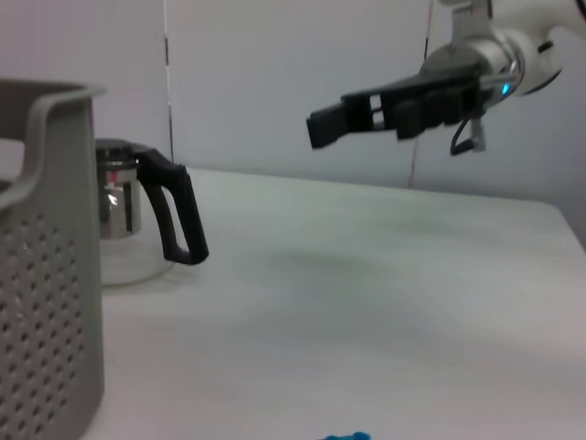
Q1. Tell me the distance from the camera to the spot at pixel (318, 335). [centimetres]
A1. ~43.6 centimetres

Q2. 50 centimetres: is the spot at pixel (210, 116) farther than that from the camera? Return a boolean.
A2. True

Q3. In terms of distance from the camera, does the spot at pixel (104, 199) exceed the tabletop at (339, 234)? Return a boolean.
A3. False

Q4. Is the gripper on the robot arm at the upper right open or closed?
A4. Can't tell for sure

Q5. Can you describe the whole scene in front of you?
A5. A white table stands against pale wall panels, with a grey perforated plastic basket at the left edge and a shiny metallic pot-like item with a black handle partly hidden behind it. A white robot arm with a black gripper reaches in from the upper right. A small bit of something blue shows at the bottom edge.

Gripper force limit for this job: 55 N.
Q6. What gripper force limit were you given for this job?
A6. 55 N

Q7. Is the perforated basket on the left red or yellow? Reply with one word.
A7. Grey

